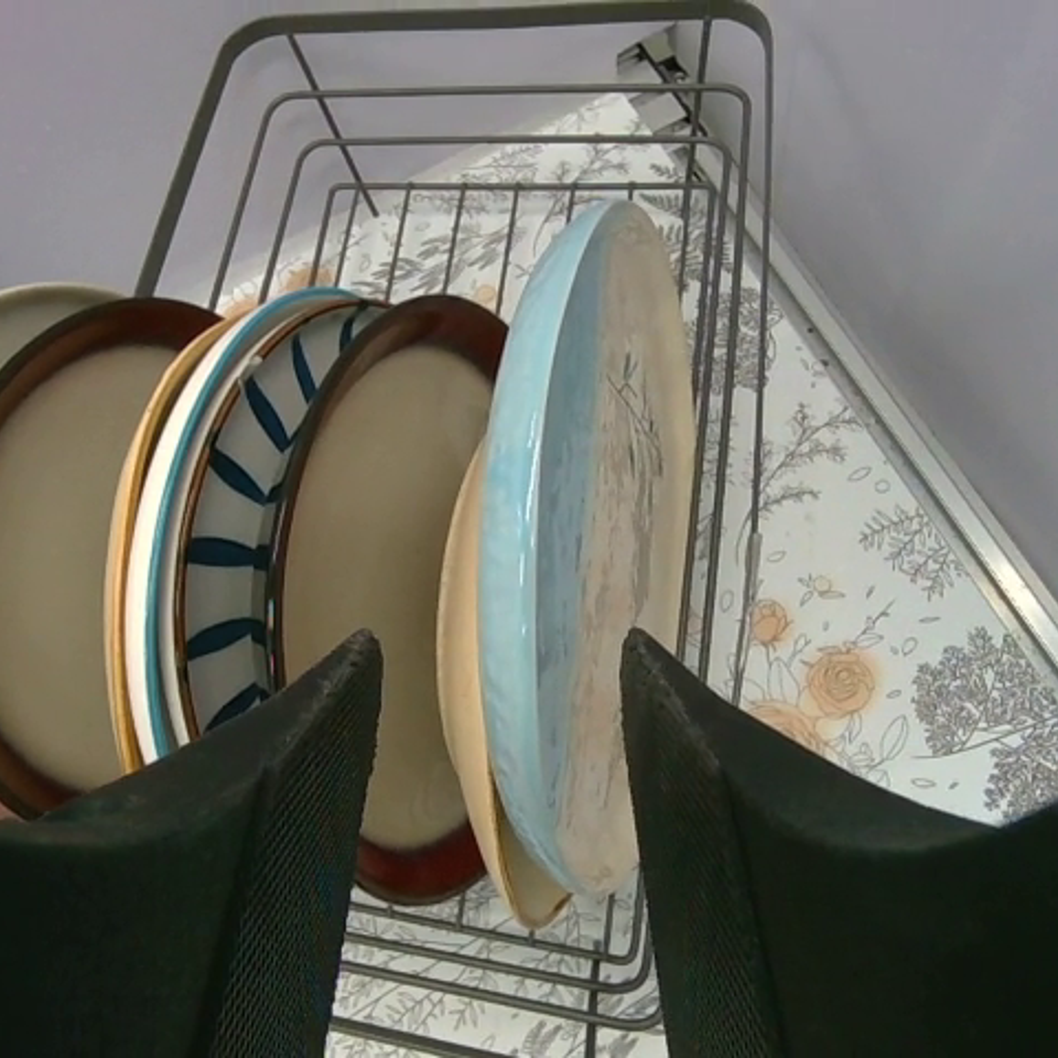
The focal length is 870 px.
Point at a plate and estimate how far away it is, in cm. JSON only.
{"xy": [589, 441], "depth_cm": 20.8}
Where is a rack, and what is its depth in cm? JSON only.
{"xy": [576, 975], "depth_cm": 35.2}
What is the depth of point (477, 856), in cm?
28.4
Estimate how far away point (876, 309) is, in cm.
42.6
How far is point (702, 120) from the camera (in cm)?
47.3
